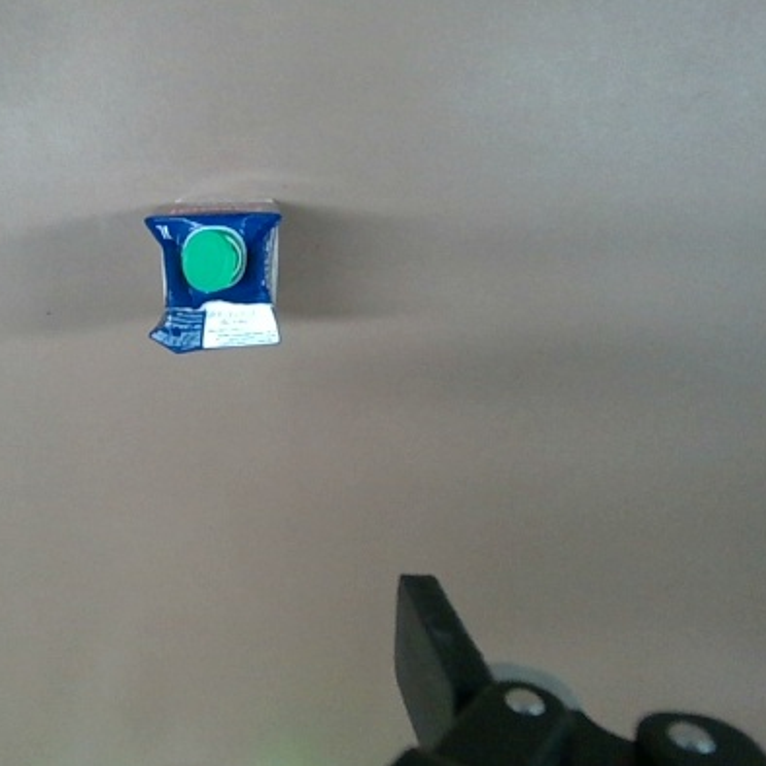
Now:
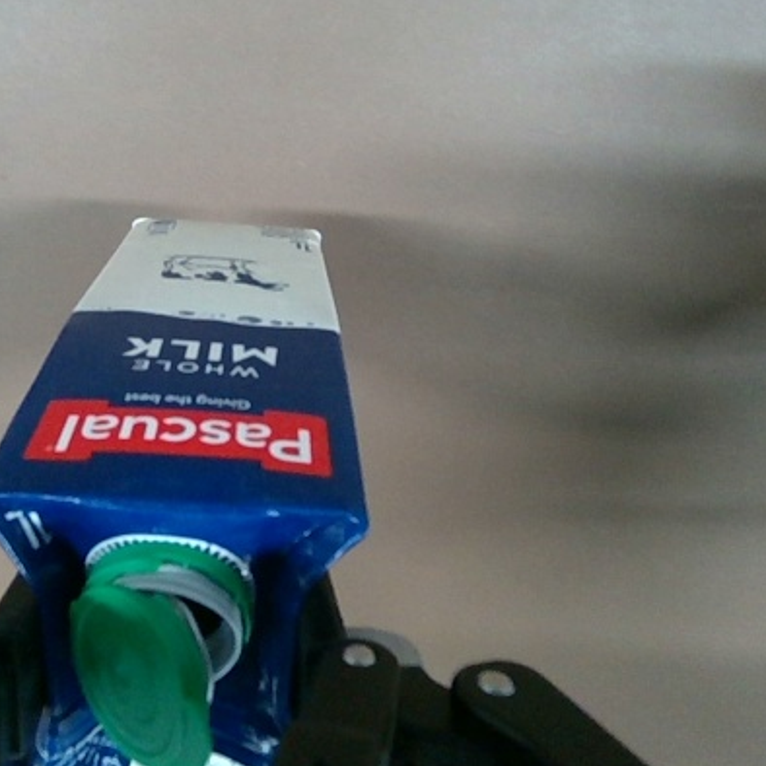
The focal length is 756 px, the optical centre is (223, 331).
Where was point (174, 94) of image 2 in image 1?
[440, 178]
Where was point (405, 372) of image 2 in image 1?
[616, 359]
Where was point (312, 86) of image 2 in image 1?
[535, 163]
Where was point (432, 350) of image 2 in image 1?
[635, 341]
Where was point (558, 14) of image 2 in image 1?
[699, 97]
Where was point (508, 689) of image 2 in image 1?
on the gripper
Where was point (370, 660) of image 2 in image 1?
on the gripper
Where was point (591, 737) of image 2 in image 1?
on the gripper
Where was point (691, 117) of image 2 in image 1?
out of view
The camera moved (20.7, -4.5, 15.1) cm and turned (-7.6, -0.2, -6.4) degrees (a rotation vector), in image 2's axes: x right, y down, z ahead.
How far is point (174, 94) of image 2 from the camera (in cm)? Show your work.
Same point in image 1: (440, 178)
Lens distortion: small
Corrected for the turn = (440, 178) rotated by (7.6, 0.2, 6.4) degrees = (472, 97)
Shift in x = 472 − 174 = 298 px
Pixels from centre = 472 − 223 = 249 px
Depth = (focal length × move right − pixels from centre × move ahead) / shift = (756 × 20.7 − 249 × 15.1) / 298 = (15649.2 − 3759.9) / 298 = 11889.3 / 298 = 39.9 cm
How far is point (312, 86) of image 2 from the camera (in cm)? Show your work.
Same point in image 1: (535, 163)
Lens distortion: small
Corrected for the turn = (535, 163) rotated by (7.6, 0.2, 6.4) degrees = (573, 92)
Shift in x = 573 − 312 = 261 px
Pixels from centre = 573 − 223 = 350 px
Depth = (focal length × move right − pixels from centre × move ahead) / shift = (756 × 20.7 − 350 × 15.1) / 261 = (15649.2 − 5285) / 261 = 10364.2 / 261 = 39.7 cm
